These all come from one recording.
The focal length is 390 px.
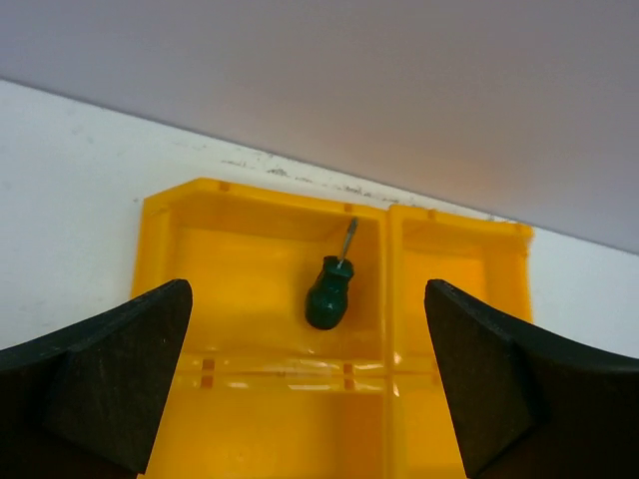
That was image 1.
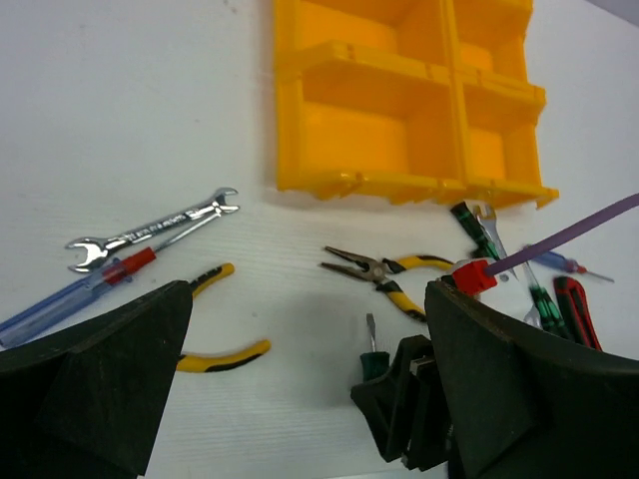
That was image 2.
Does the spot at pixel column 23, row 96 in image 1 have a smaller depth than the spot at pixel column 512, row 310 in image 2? Yes
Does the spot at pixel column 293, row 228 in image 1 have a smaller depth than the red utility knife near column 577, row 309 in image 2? Yes
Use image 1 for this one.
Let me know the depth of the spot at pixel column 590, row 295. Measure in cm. 42.8
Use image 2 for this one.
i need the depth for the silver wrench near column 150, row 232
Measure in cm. 33.3
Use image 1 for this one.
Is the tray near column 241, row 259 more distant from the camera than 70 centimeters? No
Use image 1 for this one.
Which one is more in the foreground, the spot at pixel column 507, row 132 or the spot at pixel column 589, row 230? spot at pixel column 507, row 132
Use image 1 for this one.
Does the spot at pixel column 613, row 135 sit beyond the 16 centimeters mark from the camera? Yes
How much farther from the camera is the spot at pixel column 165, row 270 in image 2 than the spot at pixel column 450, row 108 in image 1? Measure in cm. 6.3
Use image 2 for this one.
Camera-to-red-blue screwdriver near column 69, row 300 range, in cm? 29.1
